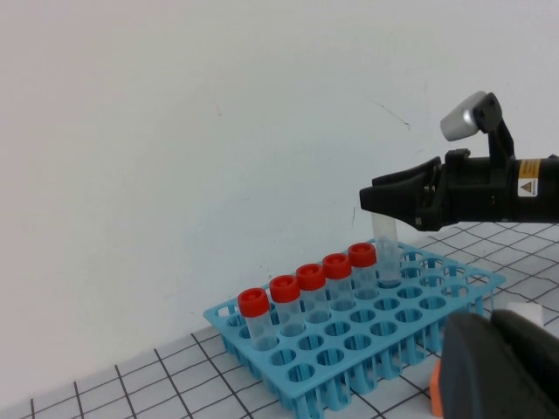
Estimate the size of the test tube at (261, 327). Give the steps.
Real size ≈ 6.4 cm
Endpoints: (249, 290), (269, 349)
Size in the image = √((269 − 249)² + (349 − 290)²) = 62 px
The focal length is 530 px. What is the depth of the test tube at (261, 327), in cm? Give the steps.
Depth = focal length × real size / size in the image = 530 × 6.4 / 62 = 54.7 cm
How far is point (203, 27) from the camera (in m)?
0.605
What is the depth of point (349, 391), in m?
0.496
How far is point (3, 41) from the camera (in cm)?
52.3
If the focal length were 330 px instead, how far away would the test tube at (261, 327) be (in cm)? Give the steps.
Depth = focal length × real size / size in the image = 330 × 6.4 / 62 = 34.1 cm
